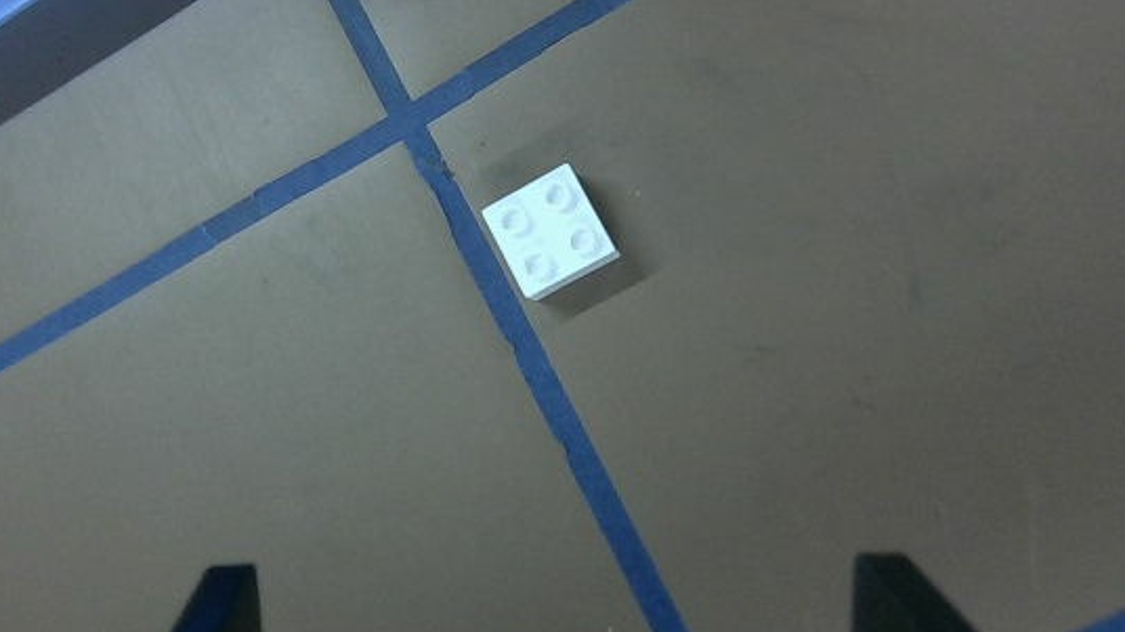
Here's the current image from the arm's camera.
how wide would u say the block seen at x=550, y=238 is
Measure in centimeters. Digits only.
3.1
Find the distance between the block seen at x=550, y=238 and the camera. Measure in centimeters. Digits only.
30.4
